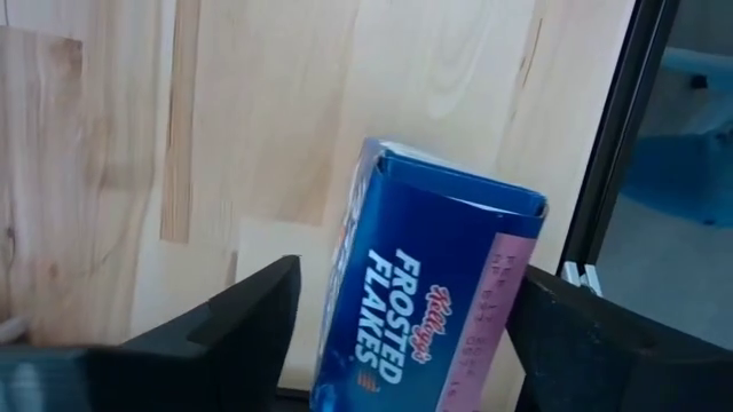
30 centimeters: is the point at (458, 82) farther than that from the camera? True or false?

false

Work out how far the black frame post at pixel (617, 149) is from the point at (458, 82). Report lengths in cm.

roughly 10 centimeters

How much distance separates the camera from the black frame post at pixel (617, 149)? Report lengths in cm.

roughly 21 centimeters

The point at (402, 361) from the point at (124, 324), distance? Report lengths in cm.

roughly 20 centimeters

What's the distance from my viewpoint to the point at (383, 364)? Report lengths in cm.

roughly 9 centimeters

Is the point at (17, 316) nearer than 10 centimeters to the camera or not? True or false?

false

